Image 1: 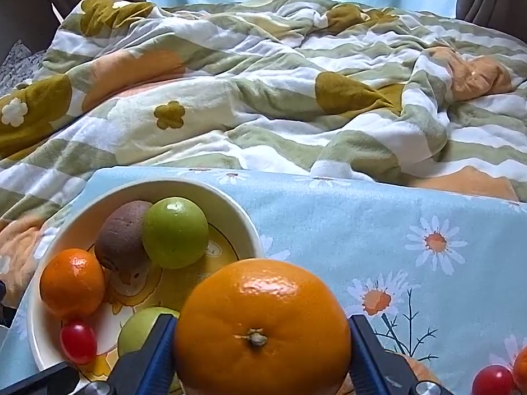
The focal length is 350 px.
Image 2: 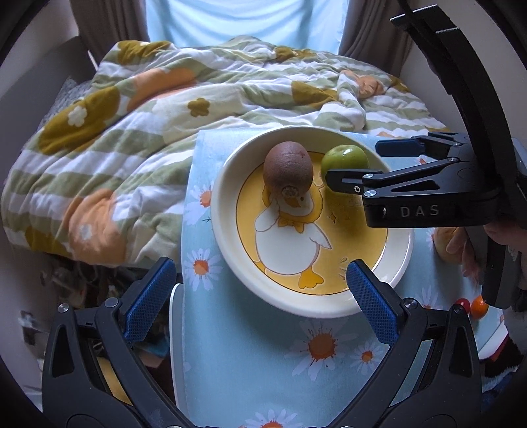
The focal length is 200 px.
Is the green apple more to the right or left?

right

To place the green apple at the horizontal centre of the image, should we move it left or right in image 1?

right

